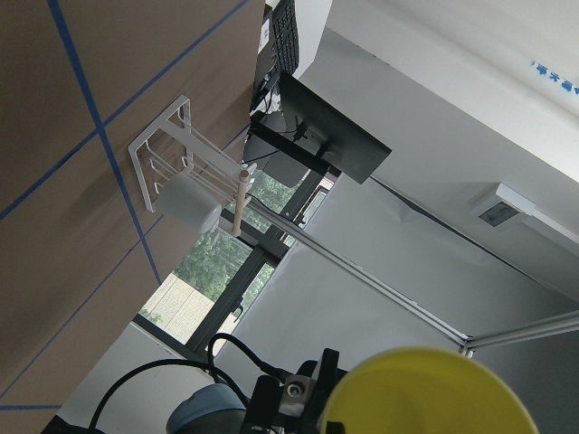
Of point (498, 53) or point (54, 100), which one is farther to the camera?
point (498, 53)

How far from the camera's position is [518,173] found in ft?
7.632

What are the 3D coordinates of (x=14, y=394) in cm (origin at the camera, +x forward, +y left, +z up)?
(78.3, 51.7, -32.9)

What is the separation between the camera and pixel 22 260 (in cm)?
56.2

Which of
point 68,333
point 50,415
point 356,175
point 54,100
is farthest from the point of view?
point 356,175

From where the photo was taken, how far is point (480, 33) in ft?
7.451

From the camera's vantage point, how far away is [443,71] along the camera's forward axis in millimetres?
2268

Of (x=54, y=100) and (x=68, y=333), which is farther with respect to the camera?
(x=68, y=333)

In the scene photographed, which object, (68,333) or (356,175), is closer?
(68,333)

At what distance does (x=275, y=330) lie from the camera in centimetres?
259.6

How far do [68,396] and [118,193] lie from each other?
0.699 m

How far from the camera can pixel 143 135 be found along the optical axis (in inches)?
25.37

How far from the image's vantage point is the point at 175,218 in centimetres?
64.7

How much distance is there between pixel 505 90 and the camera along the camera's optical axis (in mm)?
2273

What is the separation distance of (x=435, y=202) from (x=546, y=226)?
70.4cm

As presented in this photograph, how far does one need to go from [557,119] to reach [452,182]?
65.7 cm

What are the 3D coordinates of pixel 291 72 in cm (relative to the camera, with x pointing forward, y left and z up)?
(147.0, -0.7, 51.3)

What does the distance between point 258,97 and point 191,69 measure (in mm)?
569

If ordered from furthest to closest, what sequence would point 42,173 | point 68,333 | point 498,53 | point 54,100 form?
1. point 498,53
2. point 68,333
3. point 42,173
4. point 54,100

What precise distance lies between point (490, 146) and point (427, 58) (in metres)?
0.593

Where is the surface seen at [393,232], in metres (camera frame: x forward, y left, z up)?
(3.008, -0.744, -0.096)

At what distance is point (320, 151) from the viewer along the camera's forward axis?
1.219 metres

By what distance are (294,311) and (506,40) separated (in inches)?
77.38
